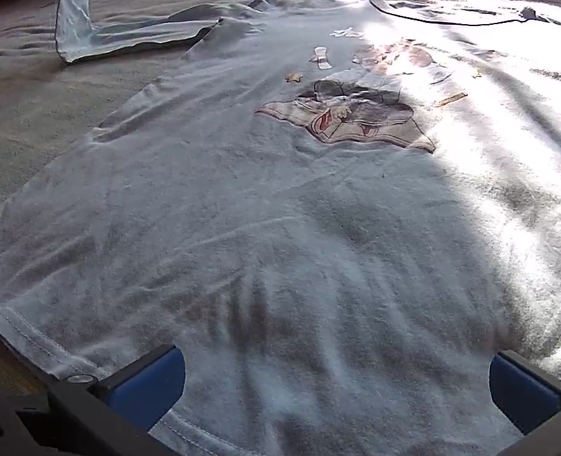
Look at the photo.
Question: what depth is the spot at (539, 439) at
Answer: 0.063 m.

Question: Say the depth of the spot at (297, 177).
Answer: 0.270 m.

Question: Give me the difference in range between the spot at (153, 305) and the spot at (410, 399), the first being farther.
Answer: 0.049 m.

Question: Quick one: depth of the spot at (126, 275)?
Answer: 0.234 m.

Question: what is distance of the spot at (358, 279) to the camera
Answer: 0.211 m.

